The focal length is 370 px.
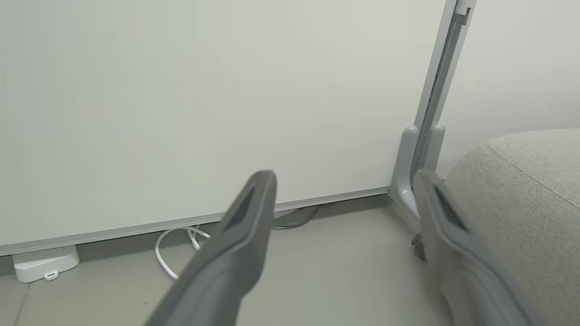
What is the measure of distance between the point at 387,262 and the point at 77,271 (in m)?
0.58

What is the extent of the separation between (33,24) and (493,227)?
0.66 metres

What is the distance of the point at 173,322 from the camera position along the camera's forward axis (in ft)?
0.22

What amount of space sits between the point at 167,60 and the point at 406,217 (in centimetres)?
62.8

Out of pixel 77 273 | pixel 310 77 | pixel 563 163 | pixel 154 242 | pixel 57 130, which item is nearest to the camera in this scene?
pixel 563 163

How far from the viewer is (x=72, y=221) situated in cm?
66.6

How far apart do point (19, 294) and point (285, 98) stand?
21.45 inches

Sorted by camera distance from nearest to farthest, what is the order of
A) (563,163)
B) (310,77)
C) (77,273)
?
(563,163)
(310,77)
(77,273)

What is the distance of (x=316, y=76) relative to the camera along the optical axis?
0.66m

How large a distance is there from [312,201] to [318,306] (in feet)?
0.76

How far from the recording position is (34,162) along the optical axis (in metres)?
0.60

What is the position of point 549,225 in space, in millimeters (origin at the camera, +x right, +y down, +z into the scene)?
(310, 77, 393)

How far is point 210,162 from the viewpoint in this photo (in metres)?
0.69

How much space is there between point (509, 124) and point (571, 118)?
0.26m

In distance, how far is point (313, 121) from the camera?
0.70 m

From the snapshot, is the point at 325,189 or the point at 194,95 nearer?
the point at 194,95

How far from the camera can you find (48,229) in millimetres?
662

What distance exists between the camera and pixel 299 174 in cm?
76.0

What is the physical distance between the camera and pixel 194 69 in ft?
1.95

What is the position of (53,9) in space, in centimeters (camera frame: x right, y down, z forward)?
(-29.6, -19.5, 50.5)

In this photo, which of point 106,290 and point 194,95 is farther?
point 106,290

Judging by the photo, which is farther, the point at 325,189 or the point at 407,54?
the point at 325,189

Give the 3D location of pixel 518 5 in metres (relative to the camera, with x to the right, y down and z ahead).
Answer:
(0.482, -0.337, 0.694)
